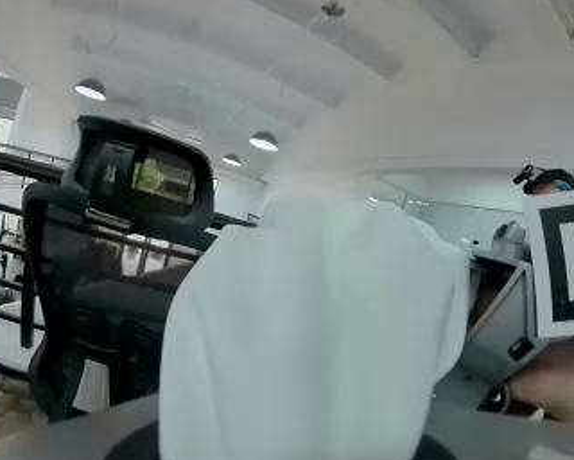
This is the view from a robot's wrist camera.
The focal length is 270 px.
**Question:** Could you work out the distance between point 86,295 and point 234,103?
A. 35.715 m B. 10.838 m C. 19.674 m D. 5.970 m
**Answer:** D

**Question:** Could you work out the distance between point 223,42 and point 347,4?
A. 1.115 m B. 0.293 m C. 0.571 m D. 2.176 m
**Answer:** D

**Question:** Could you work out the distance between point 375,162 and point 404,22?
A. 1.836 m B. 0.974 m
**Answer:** A

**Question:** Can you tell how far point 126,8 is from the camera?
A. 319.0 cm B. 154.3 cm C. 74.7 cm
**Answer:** A

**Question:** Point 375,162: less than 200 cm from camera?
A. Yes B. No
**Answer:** B

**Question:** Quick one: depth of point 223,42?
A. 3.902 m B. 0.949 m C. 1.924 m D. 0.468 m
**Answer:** A

